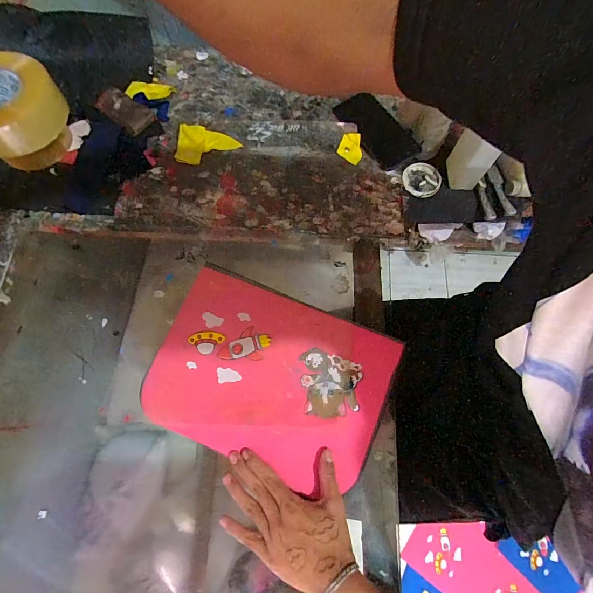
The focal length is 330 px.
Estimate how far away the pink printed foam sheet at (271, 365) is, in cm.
43.2
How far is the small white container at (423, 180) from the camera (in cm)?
87.3
